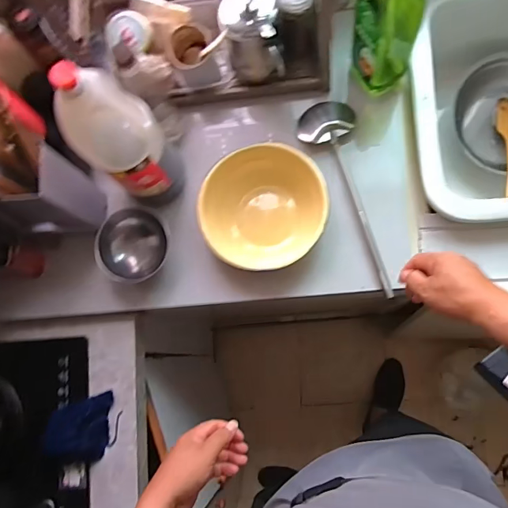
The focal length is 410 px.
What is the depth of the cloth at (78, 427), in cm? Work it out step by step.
Edges: (89, 397), (89, 464)
Physical size ≈ 12.6 cm
Apparent size = 464 - 397 = 67 px
Depth = focal length × physical size / apparent size = 410 × 12.6 / 67 = 77.1 cm
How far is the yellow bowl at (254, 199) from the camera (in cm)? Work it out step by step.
Edges: (196, 207), (329, 207)
Physical size ≈ 24.2 cm
Apparent size = 329 - 196 = 133 px
Depth = focal length × physical size / apparent size = 410 × 24.2 / 133 = 74.6 cm
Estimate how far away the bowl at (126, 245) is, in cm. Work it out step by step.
Edges: (131, 207), (131, 283)
Physical size ≈ 13.6 cm
Apparent size = 283 - 207 = 76 px
Depth = focal length × physical size / apparent size = 410 × 13.6 / 76 = 73.4 cm
